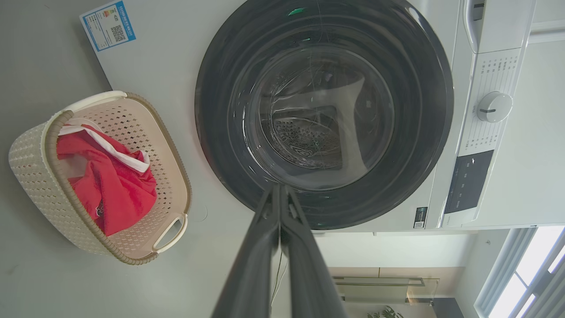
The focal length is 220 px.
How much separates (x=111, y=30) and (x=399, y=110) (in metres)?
0.592

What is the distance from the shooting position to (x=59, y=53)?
14.54 inches

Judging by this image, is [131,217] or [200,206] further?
[200,206]

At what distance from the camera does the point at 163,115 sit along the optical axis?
0.472 metres

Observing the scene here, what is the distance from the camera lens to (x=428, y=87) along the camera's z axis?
37.5 centimetres

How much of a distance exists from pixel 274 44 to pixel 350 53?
14.1 centimetres

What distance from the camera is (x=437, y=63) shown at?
13.91 inches

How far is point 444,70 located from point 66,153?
2.195 feet

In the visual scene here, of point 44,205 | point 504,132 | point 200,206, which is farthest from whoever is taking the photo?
point 200,206

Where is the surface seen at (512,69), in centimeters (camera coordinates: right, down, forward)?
(39.4, -17.6, 35.0)

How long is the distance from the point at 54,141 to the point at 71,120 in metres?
0.145

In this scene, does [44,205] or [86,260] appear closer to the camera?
[44,205]

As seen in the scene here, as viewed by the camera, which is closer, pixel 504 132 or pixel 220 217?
pixel 504 132

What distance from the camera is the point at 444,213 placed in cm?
50.9

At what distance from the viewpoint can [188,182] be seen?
19.81 inches

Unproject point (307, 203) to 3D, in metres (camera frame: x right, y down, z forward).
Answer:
(0.055, 0.076, 0.499)

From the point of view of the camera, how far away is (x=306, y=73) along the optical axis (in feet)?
1.416

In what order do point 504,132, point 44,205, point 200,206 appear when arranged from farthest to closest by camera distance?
point 200,206, point 504,132, point 44,205

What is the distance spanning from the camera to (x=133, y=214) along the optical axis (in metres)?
0.416

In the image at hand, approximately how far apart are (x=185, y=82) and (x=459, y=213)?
27.00 inches

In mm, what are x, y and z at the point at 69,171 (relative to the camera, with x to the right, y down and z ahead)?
(-376, 1, 363)

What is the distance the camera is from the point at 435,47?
34.3 cm

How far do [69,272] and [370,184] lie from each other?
63.2 centimetres
